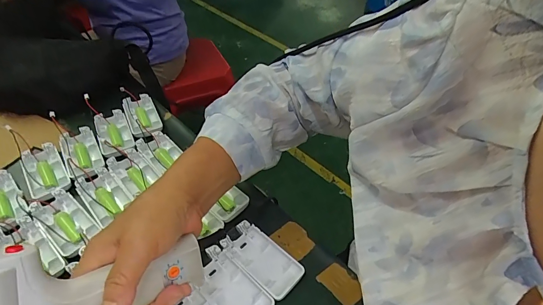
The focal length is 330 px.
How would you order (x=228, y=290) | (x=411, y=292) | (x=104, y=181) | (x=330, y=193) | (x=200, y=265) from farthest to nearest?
1. (x=330, y=193)
2. (x=104, y=181)
3. (x=228, y=290)
4. (x=200, y=265)
5. (x=411, y=292)

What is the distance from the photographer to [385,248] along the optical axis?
28.8 centimetres

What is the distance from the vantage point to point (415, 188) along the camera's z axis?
0.833 feet

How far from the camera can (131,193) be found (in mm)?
411

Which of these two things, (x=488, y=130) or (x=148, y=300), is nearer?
(x=488, y=130)

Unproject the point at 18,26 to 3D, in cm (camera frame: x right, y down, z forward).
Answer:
(-41.0, -20.4, 54.4)

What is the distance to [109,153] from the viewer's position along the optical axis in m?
0.451

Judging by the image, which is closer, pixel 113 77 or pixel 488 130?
pixel 488 130

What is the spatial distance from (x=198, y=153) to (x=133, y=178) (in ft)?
0.558

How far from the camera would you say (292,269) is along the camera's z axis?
36.0 cm

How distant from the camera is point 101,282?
0.241 meters

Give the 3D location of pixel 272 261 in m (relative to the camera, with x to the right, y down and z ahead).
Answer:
(0.001, 0.121, 0.371)

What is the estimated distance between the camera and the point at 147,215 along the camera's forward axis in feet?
0.856

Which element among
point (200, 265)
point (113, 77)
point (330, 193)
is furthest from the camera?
point (330, 193)

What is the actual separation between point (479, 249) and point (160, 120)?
0.427m

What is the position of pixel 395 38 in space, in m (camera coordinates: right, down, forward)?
(0.095, -0.087, 0.256)

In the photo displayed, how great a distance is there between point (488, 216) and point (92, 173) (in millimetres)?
429

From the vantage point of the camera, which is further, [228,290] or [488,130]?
[228,290]

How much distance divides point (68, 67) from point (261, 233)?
0.397m

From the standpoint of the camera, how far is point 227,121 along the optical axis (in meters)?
0.334

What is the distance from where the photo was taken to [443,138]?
0.242m

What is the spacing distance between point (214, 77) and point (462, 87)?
0.949 metres

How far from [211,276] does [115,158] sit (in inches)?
8.19
